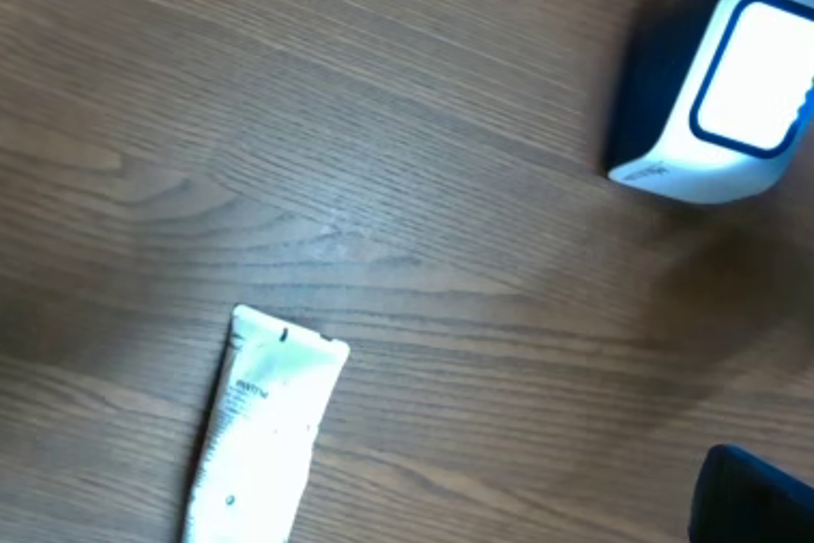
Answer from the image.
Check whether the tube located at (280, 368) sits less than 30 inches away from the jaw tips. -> Yes
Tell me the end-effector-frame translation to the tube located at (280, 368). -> Left: 0.8 inches, then down: 6.5 inches, then forward: 9.8 inches
